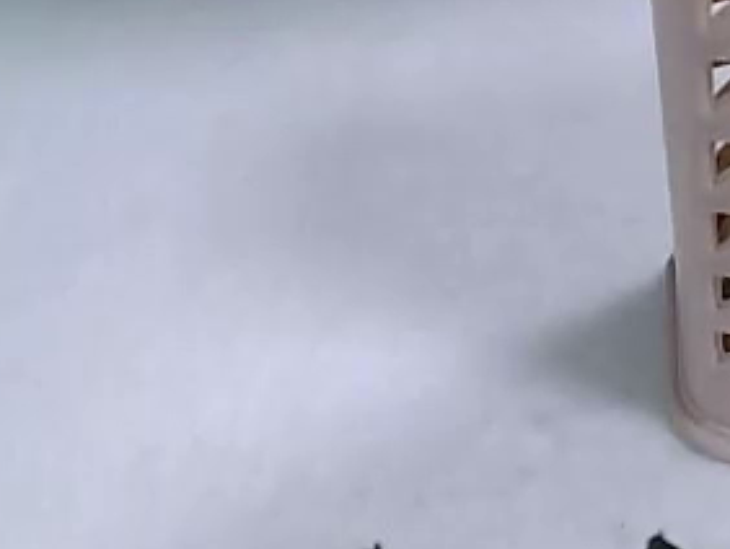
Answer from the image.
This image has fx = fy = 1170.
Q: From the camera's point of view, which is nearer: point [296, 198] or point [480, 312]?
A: Point [480, 312].
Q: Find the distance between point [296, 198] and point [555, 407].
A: Approximately 11.0 centimetres.
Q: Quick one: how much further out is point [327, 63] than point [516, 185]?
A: Approximately 6.4 centimetres.
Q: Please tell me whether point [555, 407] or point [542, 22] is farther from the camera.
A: Point [542, 22].
